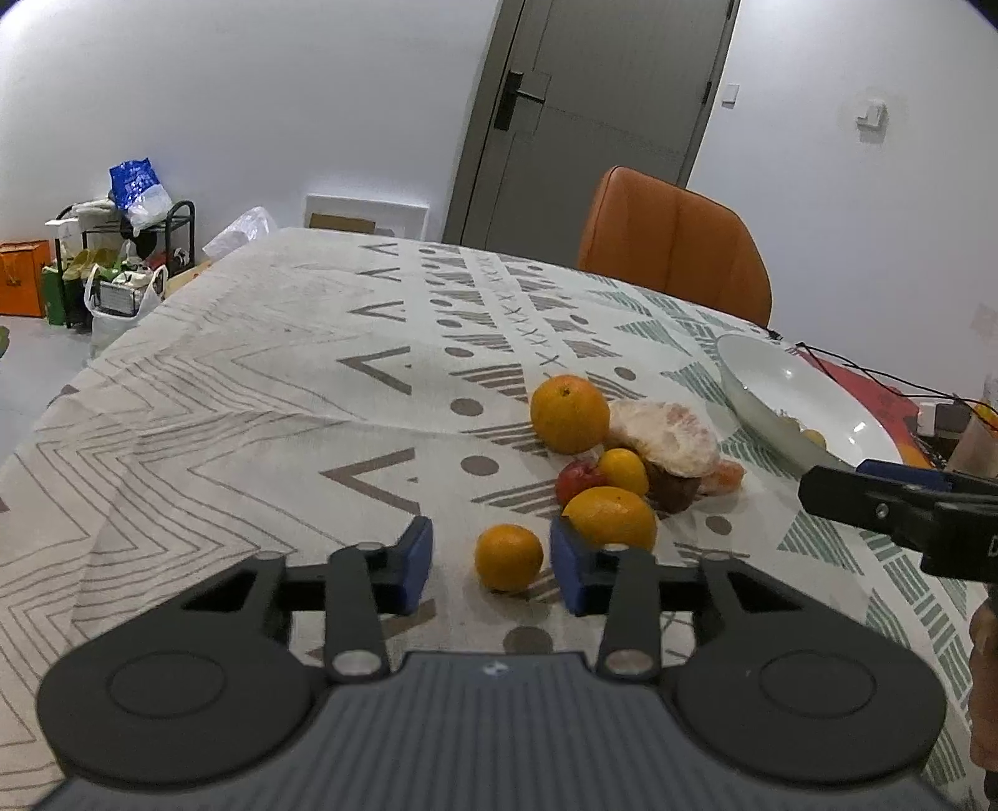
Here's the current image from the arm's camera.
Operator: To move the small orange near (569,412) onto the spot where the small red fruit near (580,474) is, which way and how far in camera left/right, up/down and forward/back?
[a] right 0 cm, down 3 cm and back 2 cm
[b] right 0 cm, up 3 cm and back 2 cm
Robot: [a]
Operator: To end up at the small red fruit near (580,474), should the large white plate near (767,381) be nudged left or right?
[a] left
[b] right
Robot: [a]
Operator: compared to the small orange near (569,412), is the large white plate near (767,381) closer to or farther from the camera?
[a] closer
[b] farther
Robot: [b]
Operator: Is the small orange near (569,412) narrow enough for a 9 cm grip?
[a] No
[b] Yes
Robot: [b]
